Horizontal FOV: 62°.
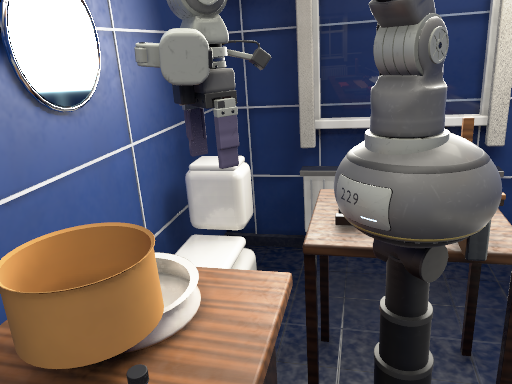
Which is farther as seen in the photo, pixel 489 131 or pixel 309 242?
pixel 489 131

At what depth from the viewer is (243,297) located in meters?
1.126

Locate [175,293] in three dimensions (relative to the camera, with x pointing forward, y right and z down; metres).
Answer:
(1.157, -0.219, 0.277)

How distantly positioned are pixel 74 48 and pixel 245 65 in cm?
152.9

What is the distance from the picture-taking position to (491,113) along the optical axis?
8.260ft

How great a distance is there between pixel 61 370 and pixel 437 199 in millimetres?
839

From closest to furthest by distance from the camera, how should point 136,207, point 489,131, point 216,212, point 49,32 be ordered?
point 49,32 → point 136,207 → point 216,212 → point 489,131

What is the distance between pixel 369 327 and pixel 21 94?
191.5 centimetres

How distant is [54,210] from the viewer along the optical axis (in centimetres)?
148.6

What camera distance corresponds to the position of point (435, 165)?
0.782m

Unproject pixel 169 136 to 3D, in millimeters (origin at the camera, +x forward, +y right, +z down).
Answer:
(2355, -480, -308)

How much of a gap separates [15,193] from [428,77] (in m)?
1.210

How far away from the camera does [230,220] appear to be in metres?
2.222

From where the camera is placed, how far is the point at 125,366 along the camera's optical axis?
903mm

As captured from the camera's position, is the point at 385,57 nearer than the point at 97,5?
Yes

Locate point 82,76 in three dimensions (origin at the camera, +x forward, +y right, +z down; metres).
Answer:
(1.595, -0.652, -0.434)

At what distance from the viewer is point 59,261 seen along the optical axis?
1.017 m

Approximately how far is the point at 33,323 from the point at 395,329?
2.521 ft

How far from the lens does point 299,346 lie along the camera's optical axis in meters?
2.140

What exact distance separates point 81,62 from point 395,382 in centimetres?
147.9

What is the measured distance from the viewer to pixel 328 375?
194.0 centimetres

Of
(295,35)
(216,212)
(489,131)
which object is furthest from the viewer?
(295,35)

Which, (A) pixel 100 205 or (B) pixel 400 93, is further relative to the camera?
(A) pixel 100 205
